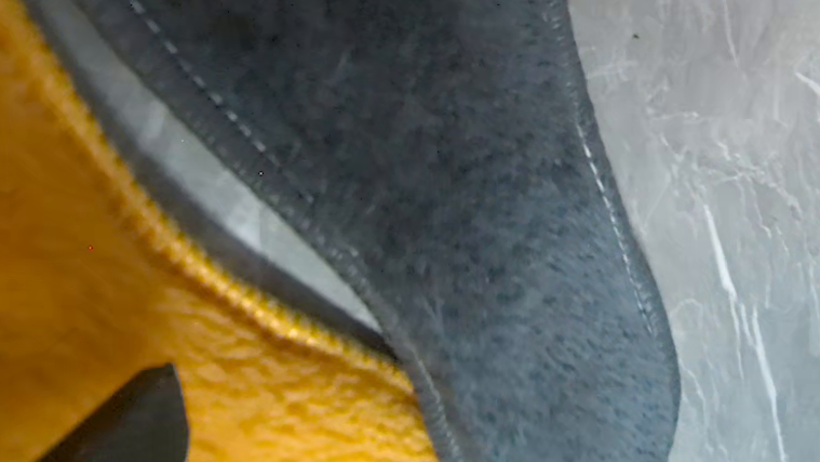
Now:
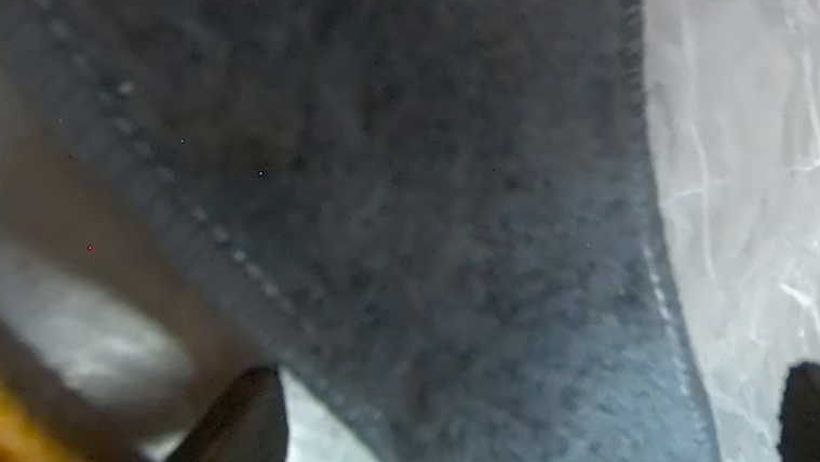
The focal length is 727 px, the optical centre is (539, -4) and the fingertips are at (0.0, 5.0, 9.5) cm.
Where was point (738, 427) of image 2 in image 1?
[771, 199]
